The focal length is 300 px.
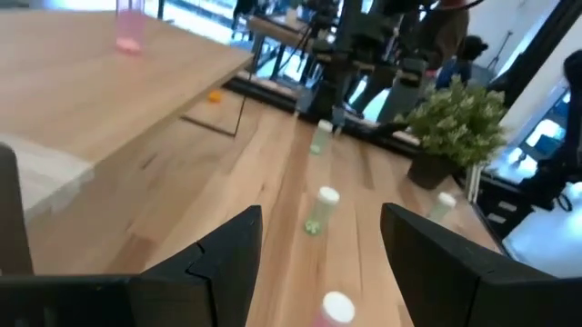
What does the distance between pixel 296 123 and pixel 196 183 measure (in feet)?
1.115

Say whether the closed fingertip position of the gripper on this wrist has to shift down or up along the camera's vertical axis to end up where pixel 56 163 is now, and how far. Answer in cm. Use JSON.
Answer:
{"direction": "up", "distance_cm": 2.0}

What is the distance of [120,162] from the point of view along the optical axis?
0.168 m

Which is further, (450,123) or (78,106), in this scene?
(450,123)

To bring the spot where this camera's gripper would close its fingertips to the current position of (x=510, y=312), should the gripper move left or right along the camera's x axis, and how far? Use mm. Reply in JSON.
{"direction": "right", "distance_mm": 27}

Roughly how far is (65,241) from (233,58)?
0.280m

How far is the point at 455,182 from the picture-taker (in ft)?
2.360

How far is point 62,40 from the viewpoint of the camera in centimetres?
25.5

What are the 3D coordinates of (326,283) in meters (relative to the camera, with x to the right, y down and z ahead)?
(0.036, 0.131, 0.327)

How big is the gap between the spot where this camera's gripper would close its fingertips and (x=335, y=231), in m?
0.309

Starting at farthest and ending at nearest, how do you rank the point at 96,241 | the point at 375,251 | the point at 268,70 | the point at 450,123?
the point at 268,70, the point at 450,123, the point at 375,251, the point at 96,241

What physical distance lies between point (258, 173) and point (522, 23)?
5206mm

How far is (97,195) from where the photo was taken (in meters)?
0.317

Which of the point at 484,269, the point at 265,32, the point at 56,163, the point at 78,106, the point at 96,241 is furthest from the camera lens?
the point at 265,32

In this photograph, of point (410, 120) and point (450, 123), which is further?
point (410, 120)

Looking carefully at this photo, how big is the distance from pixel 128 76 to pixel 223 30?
403.9 centimetres

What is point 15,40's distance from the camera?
0.227 m

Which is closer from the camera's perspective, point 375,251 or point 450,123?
point 375,251

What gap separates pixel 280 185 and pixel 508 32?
5.135 m

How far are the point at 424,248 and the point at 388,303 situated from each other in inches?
11.79

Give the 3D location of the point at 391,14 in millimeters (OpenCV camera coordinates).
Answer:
(152, -237, 457)

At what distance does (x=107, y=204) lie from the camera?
1.026ft

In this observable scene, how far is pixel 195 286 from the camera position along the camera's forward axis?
53 millimetres

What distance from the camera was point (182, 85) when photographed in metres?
0.263

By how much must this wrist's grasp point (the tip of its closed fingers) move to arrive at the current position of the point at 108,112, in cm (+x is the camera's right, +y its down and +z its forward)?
(-13.1, -5.4, 8.0)

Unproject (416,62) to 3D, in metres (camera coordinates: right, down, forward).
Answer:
(0.187, -0.160, 0.448)

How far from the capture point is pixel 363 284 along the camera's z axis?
1.131 ft
